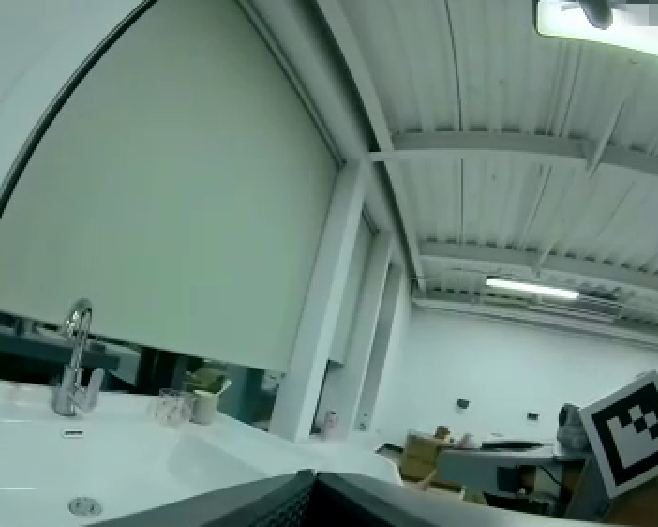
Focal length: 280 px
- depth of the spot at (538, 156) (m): 1.84
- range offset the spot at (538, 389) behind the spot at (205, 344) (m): 2.51
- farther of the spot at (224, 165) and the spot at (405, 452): spot at (405, 452)
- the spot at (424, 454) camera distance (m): 2.65
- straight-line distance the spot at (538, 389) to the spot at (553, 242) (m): 2.50
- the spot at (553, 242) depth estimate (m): 2.71
